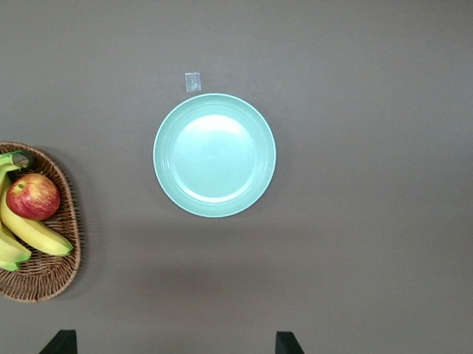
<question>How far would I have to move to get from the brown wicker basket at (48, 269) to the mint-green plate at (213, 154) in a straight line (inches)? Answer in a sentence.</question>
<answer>That's roughly 14 in.</answer>
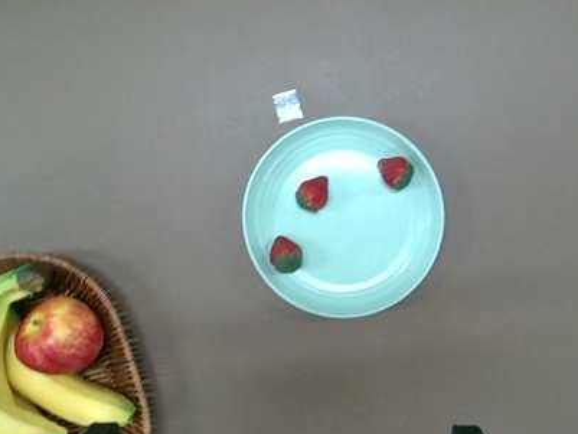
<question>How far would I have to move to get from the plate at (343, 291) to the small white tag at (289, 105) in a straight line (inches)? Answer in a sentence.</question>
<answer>That's roughly 8 in.</answer>
